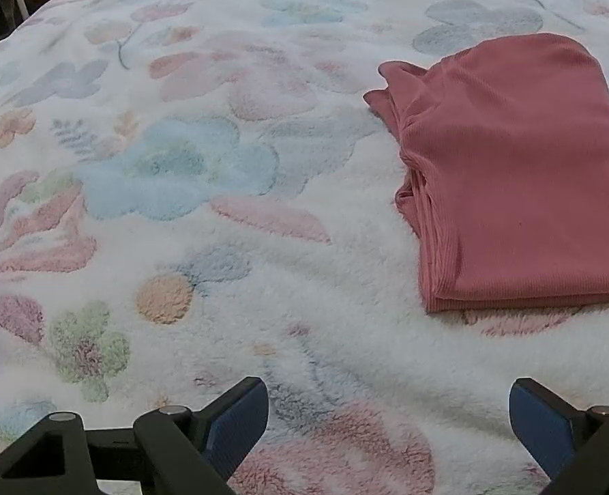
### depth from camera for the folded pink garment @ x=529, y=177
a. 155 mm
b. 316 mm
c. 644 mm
b. 316 mm

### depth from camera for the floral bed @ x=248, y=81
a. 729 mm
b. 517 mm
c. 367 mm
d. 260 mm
b. 517 mm

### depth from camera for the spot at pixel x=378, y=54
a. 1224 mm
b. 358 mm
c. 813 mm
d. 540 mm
d. 540 mm

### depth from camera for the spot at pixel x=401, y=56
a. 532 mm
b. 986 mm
a. 532 mm

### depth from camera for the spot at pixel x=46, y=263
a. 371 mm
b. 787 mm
a. 371 mm

